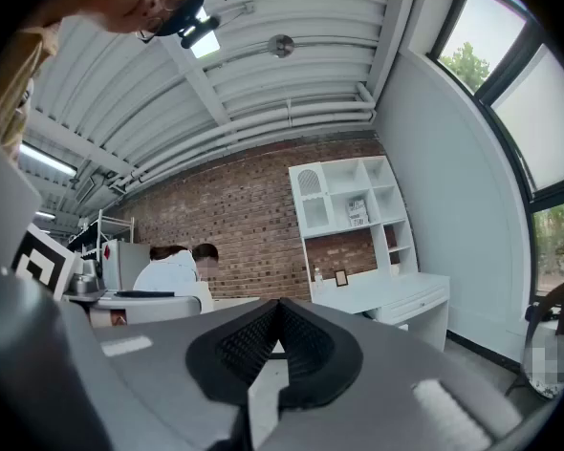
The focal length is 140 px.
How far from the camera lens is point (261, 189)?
5.285ft

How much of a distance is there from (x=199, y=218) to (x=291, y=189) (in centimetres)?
117.4

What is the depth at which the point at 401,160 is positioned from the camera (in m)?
1.237

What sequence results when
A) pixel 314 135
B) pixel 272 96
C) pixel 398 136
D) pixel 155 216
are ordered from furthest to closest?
pixel 155 216
pixel 314 135
pixel 272 96
pixel 398 136

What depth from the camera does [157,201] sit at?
1.857 meters

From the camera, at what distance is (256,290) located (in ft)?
4.659

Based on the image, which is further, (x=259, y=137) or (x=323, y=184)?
(x=259, y=137)

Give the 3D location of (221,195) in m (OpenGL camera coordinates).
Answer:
(-0.737, 0.369, -1.673)

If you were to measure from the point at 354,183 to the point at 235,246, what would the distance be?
4.675ft

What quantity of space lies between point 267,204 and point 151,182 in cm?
218.1

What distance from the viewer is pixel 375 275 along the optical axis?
121.3cm

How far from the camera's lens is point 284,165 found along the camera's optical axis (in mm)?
1627

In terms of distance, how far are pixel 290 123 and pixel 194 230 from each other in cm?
167.7

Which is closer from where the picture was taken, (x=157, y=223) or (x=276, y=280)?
(x=276, y=280)

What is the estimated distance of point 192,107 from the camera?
129.1 centimetres

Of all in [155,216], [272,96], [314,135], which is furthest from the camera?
[155,216]

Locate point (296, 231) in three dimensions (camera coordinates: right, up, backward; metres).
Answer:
(0.152, -0.064, -1.477)

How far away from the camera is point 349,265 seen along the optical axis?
52.95 inches

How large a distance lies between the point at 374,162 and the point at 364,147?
455 mm

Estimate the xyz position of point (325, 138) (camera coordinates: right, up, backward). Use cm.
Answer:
(54.2, 109.5, -162.5)

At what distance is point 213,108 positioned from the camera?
1200 mm

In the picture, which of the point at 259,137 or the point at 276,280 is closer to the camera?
the point at 276,280

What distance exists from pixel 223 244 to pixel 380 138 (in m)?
2.318
